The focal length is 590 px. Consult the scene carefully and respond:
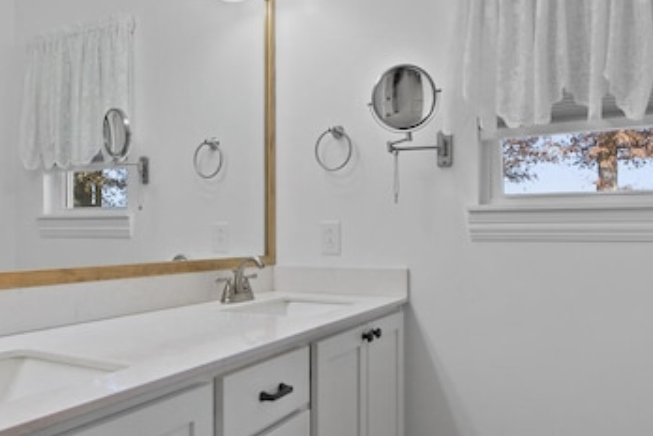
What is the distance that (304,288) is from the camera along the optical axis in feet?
7.56

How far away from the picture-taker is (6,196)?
1.37m

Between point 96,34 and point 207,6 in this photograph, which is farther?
point 207,6

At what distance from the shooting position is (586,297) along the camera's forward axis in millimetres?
1897

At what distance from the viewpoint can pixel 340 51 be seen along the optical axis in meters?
2.29

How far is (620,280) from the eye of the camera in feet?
6.10

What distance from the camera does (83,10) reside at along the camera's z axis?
1.61m

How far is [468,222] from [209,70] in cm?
108

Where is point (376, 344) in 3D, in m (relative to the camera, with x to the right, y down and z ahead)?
(0.15, 0.40, 1.86)

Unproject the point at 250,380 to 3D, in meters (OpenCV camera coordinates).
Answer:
(-0.16, 0.35, 1.25)

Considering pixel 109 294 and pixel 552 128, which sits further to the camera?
pixel 552 128

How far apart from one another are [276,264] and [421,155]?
716 mm

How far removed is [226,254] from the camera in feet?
7.25

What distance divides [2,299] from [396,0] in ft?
5.39

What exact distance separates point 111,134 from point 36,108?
288 mm

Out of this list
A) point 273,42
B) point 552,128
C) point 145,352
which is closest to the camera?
point 145,352

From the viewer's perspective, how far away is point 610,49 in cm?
178

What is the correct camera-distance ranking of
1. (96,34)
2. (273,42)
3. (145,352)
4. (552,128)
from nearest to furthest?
1. (145,352)
2. (96,34)
3. (552,128)
4. (273,42)

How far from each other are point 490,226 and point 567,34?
63 cm

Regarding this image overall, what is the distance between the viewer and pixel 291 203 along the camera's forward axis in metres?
2.36

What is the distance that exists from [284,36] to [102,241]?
1178 mm

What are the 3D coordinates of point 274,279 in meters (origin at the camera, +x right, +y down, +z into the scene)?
(-0.21, 0.25, 2.37)

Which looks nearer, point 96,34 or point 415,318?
point 96,34
